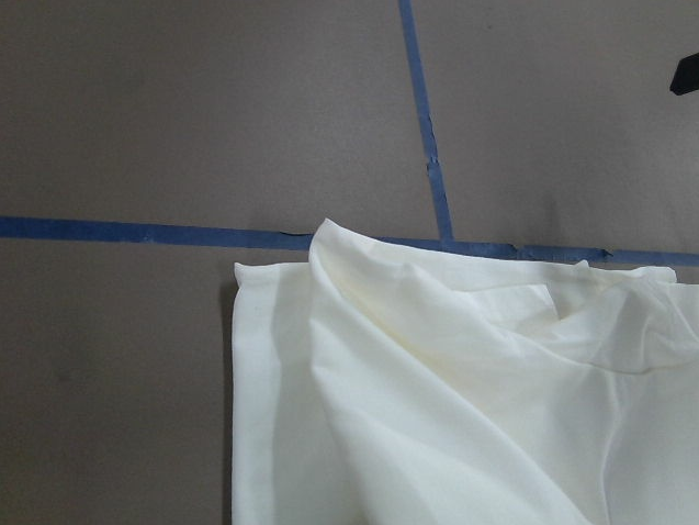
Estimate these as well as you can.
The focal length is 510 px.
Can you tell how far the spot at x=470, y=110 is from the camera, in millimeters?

~356 mm.

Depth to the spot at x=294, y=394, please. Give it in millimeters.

~233 mm.

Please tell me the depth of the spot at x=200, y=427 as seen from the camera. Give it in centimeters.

~22.1 cm.

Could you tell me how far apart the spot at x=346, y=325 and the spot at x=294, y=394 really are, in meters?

~0.040 m.

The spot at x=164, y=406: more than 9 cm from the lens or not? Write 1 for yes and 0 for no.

1

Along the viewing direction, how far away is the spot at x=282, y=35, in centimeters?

~31.5 cm.

